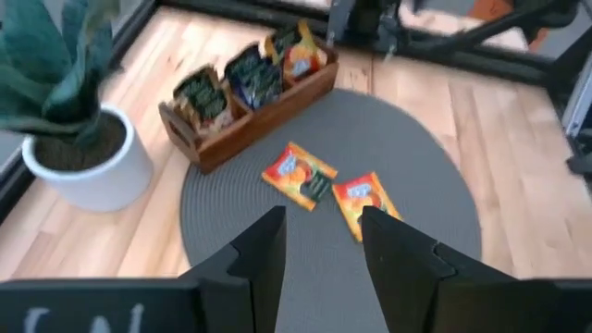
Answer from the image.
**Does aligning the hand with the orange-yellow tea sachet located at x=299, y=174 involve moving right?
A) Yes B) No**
B

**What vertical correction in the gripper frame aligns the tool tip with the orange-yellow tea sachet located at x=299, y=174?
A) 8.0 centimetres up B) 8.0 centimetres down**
B

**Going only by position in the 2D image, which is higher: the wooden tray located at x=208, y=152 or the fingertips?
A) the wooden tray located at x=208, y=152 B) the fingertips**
A

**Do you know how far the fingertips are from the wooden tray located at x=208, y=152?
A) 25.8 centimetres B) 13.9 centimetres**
A

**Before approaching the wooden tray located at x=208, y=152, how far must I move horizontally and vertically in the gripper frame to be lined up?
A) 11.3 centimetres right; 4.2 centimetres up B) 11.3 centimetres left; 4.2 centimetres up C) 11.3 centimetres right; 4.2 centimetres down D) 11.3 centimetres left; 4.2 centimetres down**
D

